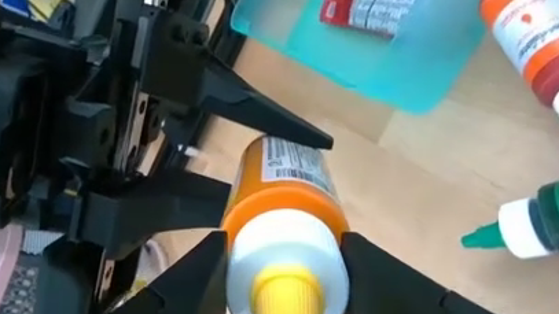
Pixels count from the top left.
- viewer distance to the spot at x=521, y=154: 25.4 cm
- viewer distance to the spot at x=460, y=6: 27.8 cm
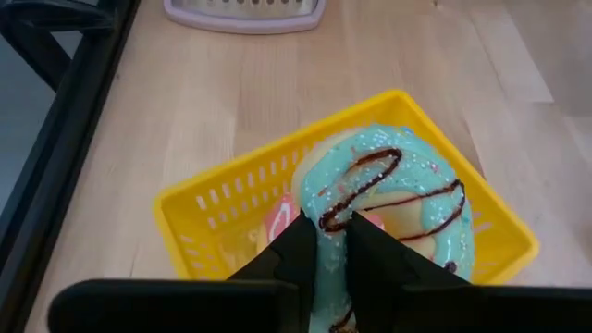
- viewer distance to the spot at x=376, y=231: 8.5 cm
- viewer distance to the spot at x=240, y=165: 14.8 cm
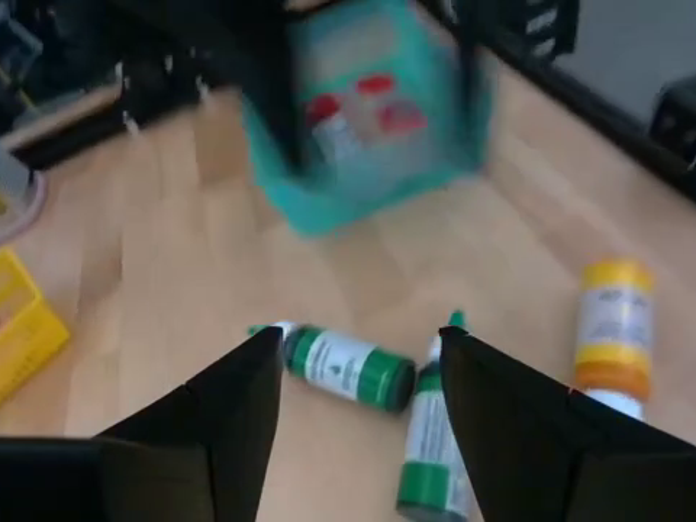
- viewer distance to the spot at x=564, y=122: 40.4 cm
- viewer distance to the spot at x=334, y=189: 36.2 cm
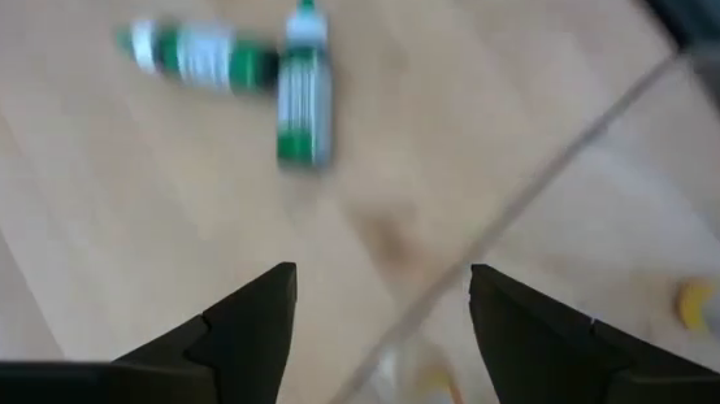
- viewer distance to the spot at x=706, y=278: 26.3 cm
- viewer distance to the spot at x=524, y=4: 28.6 cm
